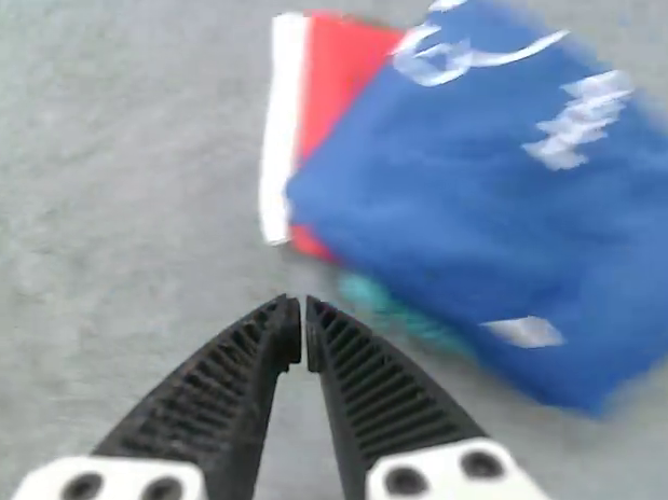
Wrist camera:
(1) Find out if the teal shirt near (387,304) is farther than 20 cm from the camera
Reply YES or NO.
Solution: YES
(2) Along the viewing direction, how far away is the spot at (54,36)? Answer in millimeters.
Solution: 279
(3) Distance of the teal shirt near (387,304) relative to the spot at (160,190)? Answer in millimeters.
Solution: 136
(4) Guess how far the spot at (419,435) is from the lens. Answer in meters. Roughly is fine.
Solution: 0.09
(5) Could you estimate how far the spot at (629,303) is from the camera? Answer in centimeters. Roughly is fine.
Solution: 21
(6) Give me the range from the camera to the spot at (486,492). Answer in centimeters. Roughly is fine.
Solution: 7
